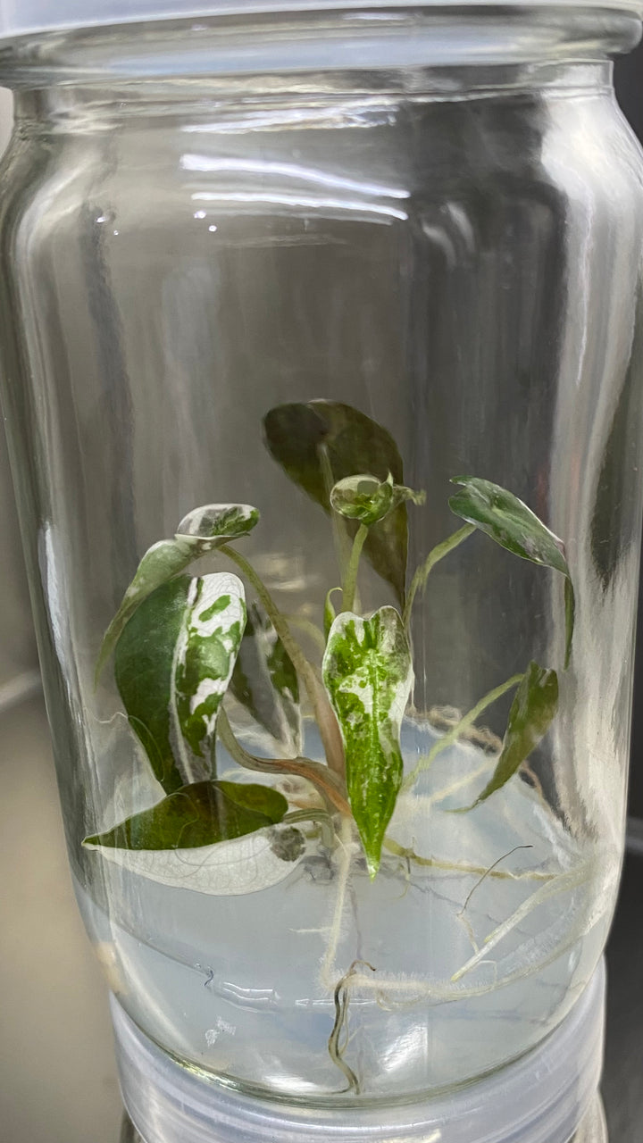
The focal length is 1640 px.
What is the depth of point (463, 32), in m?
0.17
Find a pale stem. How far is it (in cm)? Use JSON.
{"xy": [301, 668], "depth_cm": 20.4}
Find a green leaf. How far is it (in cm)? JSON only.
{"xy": [370, 714], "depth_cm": 16.9}
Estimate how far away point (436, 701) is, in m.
0.22
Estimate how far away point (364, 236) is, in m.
0.18
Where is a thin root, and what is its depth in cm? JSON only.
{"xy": [342, 1025], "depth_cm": 19.5}
